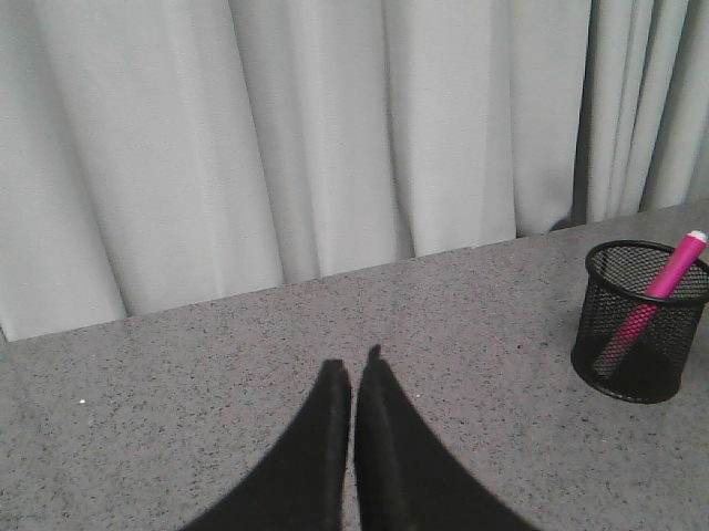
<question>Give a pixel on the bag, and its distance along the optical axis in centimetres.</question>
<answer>No bag in view</answer>
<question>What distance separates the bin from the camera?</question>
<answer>Around 39.5 cm</answer>
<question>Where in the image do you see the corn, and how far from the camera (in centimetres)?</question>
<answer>Not found</answer>
